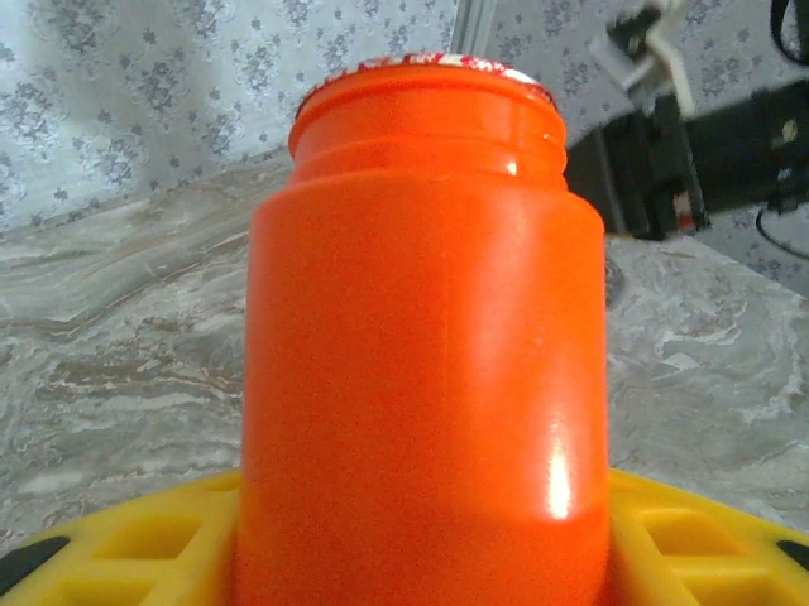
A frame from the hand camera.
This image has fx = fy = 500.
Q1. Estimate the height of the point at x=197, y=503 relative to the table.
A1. 24.8 cm

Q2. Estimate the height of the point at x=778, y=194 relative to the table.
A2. 21.7 cm

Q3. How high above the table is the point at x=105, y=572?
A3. 25.6 cm

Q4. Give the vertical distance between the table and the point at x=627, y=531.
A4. 26.1 cm

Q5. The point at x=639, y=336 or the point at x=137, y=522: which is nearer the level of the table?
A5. the point at x=639, y=336

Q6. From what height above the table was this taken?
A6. 32.0 cm

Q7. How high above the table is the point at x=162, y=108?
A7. 7.6 cm

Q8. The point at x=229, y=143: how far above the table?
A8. 2.0 cm

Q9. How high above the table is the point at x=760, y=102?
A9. 25.0 cm

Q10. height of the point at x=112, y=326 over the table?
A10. 0.0 cm

